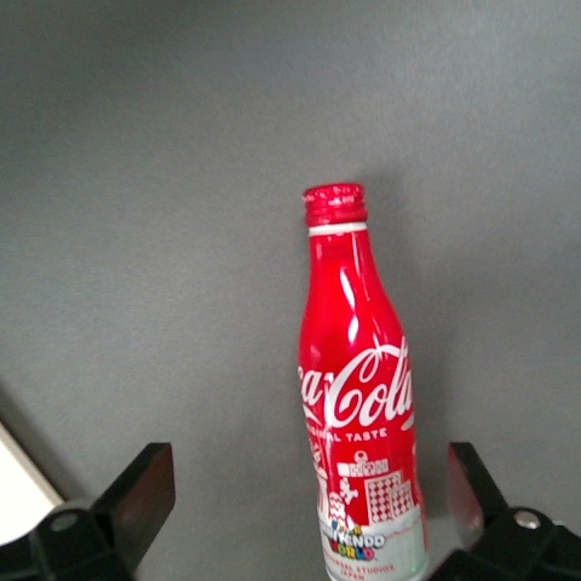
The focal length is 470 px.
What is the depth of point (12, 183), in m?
0.246
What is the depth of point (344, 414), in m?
0.187
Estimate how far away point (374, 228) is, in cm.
23.4
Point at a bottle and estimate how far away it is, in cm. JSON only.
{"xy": [355, 362], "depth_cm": 18.3}
